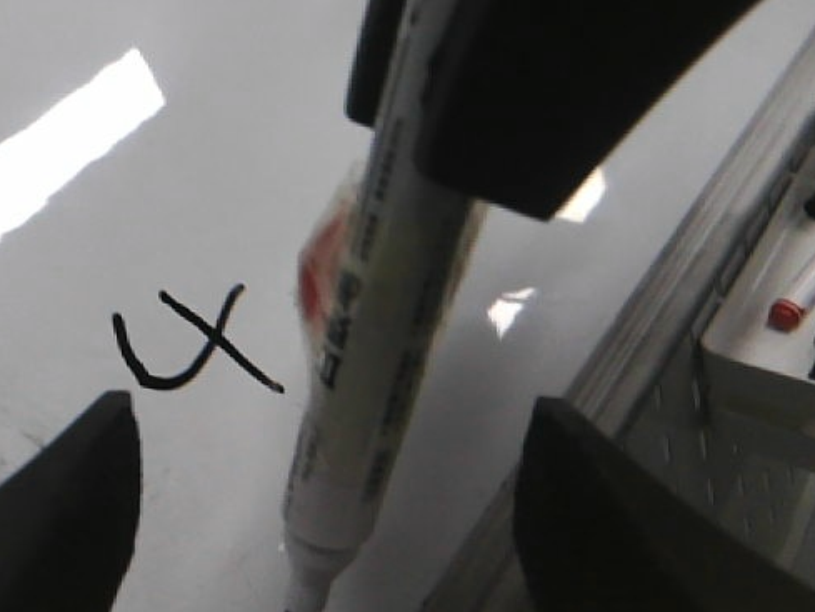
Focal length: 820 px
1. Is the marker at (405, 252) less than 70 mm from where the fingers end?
yes
